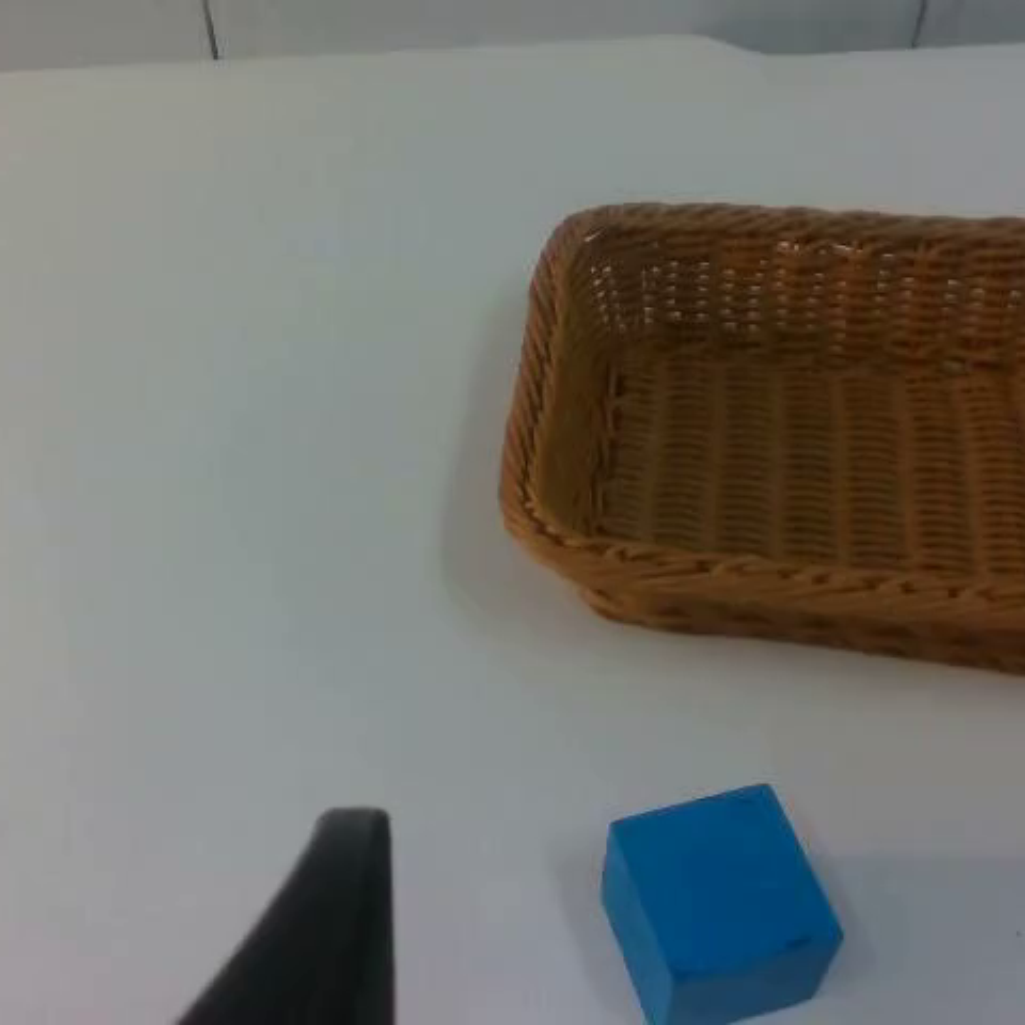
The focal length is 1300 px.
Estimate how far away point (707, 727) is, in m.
0.455
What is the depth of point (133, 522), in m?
0.524
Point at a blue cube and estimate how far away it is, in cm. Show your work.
Position in the image: (718, 904)
Endpoints: (615, 942), (815, 876)
Apparent span = √((815 - 615)² + (942 - 876)²) = 211 px
Real span ≈ 6.4 cm
Distance from the camera = focal length · real span / apparent span = 1300 · 6.4 / 211 = 39.4 cm
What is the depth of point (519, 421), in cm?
46.4
